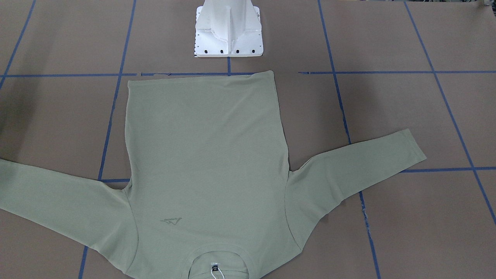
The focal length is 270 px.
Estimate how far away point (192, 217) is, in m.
0.775
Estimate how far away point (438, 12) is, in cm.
119.3
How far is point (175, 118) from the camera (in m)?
0.907
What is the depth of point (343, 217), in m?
0.793
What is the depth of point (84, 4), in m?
1.117
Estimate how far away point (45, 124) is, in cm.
87.9
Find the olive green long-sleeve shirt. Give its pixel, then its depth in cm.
(212, 185), 81.4 cm
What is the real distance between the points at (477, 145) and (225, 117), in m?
0.870
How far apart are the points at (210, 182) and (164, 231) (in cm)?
18.6
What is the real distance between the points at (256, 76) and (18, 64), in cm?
86.5
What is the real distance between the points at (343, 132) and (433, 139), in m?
0.308
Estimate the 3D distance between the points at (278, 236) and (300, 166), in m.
0.218
